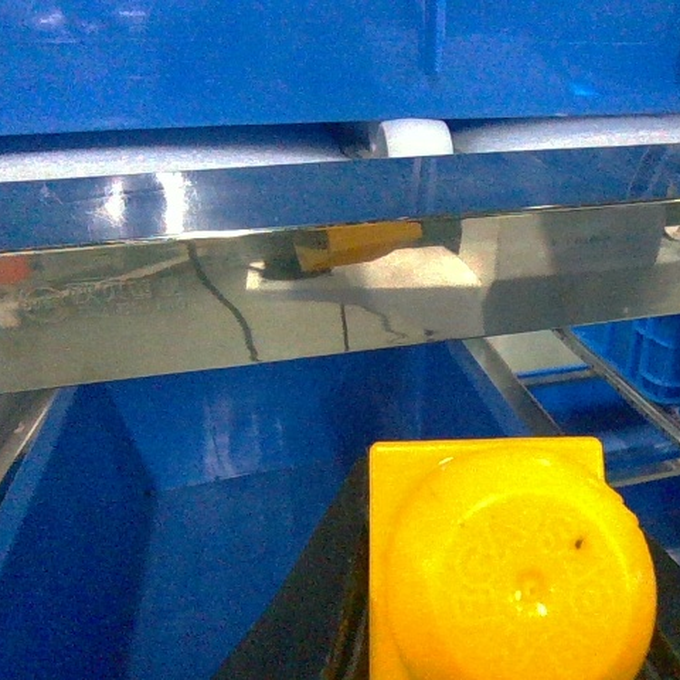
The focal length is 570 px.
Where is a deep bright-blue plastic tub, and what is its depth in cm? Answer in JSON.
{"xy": [187, 480], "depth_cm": 61.8}
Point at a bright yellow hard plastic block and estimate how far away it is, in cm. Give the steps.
Pixel: (510, 563)
Edge pixels: (384, 559), (650, 559)
Apparent size = 650 − 384 = 266 px
True size ≈ 3.0 cm
Depth = focal length × true size ÷ apparent size = 570 × 3.0 ÷ 266 = 6.4 cm
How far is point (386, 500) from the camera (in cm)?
7.5
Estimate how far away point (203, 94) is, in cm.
18.3
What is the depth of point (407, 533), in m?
0.065
